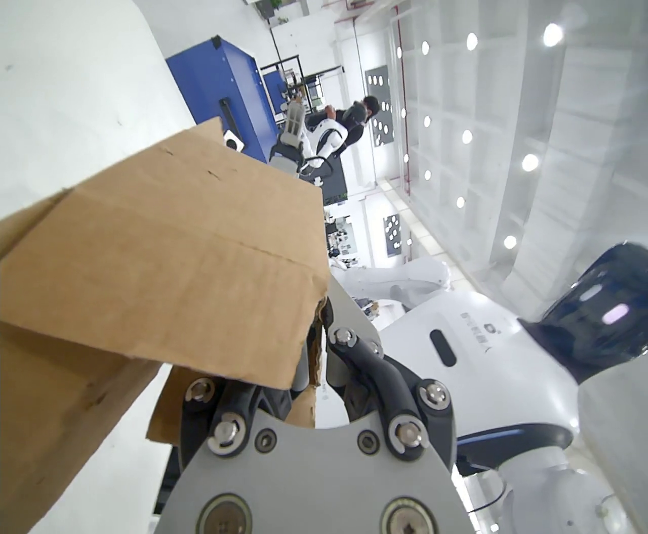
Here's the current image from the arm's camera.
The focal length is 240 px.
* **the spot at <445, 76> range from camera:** 509 cm
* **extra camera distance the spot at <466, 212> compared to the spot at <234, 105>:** 515 cm
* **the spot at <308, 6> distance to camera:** 476 cm
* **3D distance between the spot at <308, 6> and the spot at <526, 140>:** 520 cm
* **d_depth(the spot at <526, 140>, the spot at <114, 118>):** 386 cm
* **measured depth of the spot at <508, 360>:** 35 cm
